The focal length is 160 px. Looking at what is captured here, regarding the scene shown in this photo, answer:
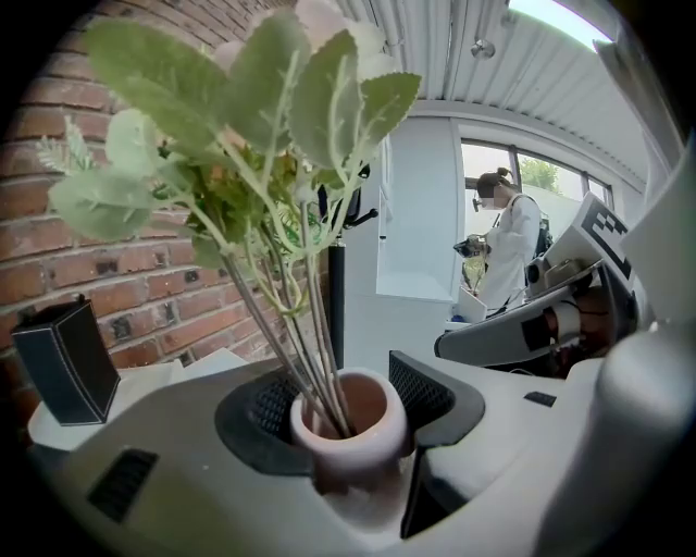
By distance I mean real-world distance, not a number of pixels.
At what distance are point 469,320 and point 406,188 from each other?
1.512m

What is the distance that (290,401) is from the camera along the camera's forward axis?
0.222 feet

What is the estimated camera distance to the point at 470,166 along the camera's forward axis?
164.3 centimetres

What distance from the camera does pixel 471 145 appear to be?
1.578 meters

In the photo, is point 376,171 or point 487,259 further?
point 487,259

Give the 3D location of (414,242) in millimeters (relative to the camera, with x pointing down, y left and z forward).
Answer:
(-384, -717, 1717)

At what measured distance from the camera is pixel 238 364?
27.9cm

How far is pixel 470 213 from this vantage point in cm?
174.8

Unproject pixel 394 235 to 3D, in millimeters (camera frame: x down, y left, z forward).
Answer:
(-455, -487, 1737)

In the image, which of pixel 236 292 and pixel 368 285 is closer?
pixel 236 292

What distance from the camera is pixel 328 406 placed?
0.064 meters

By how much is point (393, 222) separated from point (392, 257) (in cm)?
38.5

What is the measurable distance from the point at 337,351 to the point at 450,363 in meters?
0.506

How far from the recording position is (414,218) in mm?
1684

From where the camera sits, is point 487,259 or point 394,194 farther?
point 394,194

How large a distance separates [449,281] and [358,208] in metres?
1.727

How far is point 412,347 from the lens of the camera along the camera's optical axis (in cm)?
74.4
